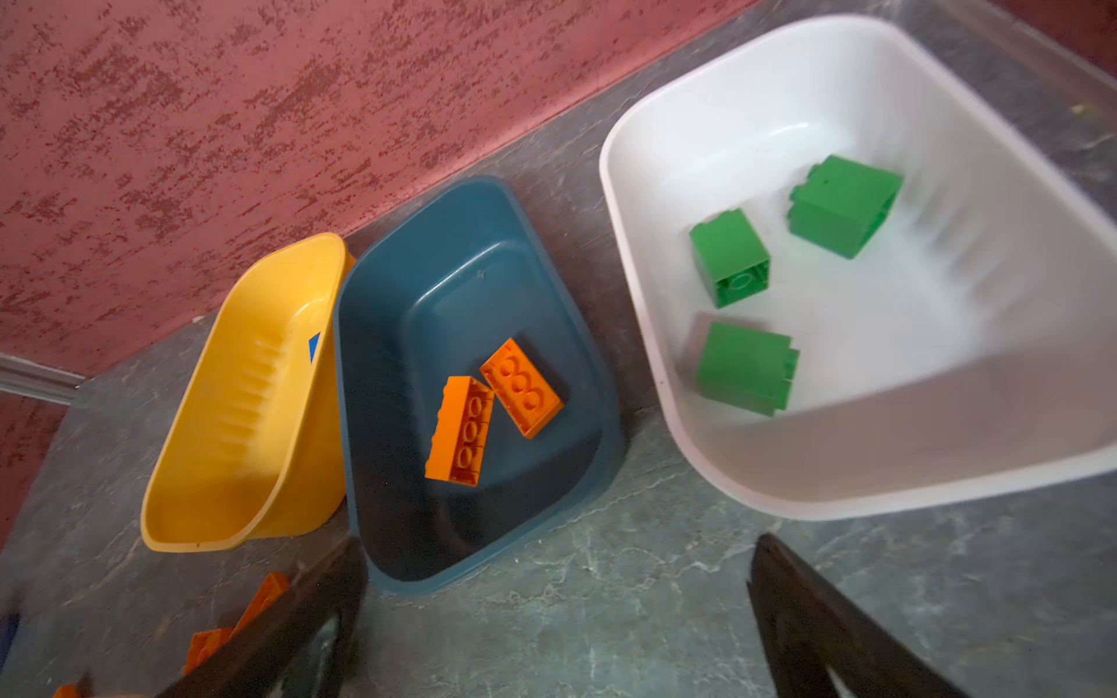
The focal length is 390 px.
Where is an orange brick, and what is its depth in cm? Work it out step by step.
Location: (525, 394)
Opposite edges: (501, 403), (539, 374)
Size in pixels = √((539 − 501)² + (403 − 374)²) = 48 px
Actual size ≈ 3.3 cm
Distance from the camera = focal length × actual size ÷ size in pixels = 390 × 3.3 ÷ 48 = 26.8 cm
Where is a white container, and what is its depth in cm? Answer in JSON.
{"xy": [956, 335], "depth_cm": 19.2}
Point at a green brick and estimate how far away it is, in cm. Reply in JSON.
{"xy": [730, 253], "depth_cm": 22.3}
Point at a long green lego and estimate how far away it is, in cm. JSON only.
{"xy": [750, 359], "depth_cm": 19.6}
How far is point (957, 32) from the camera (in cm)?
25.7
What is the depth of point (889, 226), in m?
0.224
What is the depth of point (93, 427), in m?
0.542
